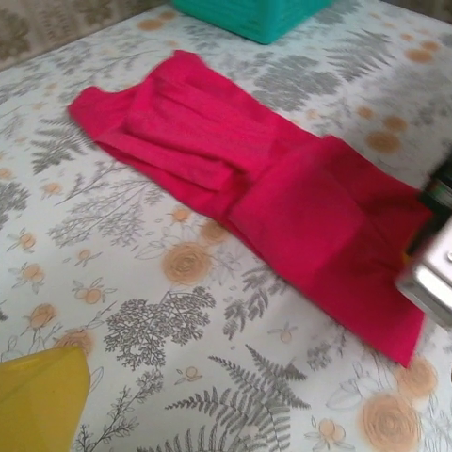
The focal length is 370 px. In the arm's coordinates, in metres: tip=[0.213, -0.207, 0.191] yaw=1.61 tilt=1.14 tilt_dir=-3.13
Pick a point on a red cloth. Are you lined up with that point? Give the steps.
Red cloth: at (318, 212)
Spot straight below the gripper: below the picture
Error right in the picture ≈ 0.055 m
Error up in the picture ≈ 0.183 m
Picture right, in the arm's axes = (cos(yaw), sin(yaw)) = (cos(1.61), sin(1.61)) = (-0.039, 0.999)
Picture up, in the arm's axes = (-sin(yaw), cos(yaw)) = (-0.999, -0.039)
Move = error right × picture right + error up × picture up = 0.055 × (-0.039, 0.999) + 0.183 × (-0.999, -0.039) = (-0.185, 0.048) m
Target = tip + move = (0.213, -0.207) + (-0.185, 0.048) = (0.028, -0.159) m
Length of the move = √((-0.185)² + 0.048²) = 0.191 m
Lined up (within 0.02 m)? 0.191 ≥ 0.02, so no
